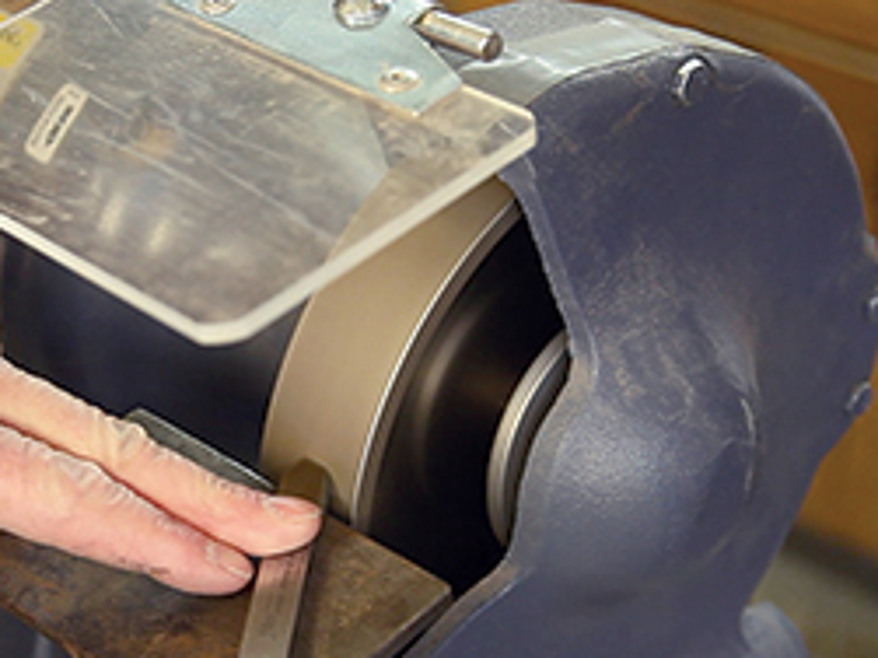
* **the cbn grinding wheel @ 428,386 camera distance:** 81.5 centimeters.
